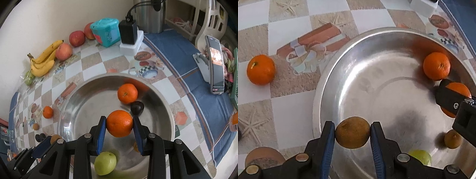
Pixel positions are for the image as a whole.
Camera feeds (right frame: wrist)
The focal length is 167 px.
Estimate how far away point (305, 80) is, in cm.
20.0
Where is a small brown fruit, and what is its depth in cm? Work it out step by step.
Location: (352, 132)
Endpoints: (352, 116), (352, 149)
Size in the image = 149 - 116 = 33 px
Physical size ≈ 2.5 cm
Depth = focal length · physical size / size in the image = 167 · 2.5 / 33 = 12.7 cm
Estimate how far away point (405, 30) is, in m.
0.212
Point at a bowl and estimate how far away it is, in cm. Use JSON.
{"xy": [320, 92], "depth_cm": 16.2}
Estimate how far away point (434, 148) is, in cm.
18.5
